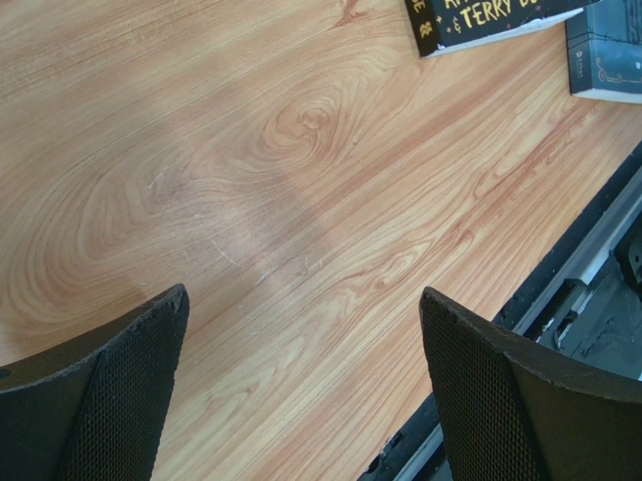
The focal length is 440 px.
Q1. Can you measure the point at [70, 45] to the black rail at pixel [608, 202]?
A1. 39.6 cm

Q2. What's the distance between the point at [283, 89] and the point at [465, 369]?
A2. 15.1 cm

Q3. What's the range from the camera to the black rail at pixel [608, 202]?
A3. 36.9 cm

